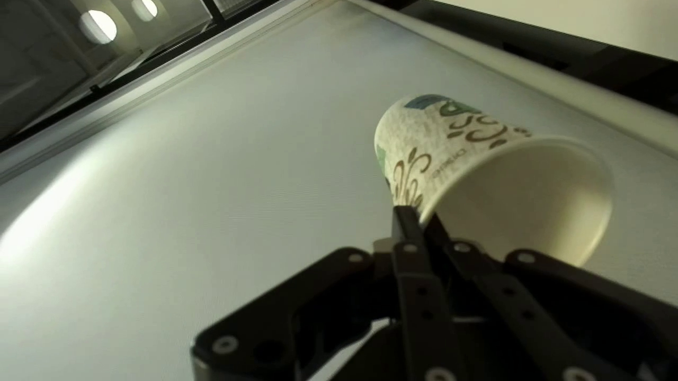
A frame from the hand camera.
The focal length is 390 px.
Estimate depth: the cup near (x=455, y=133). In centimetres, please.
16.3 cm
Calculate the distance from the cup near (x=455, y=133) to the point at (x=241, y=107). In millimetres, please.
922 mm
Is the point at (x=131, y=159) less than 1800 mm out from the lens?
yes
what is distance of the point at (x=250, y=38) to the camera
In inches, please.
66.8 in
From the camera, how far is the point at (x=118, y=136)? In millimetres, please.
1288 mm
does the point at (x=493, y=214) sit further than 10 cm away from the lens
yes
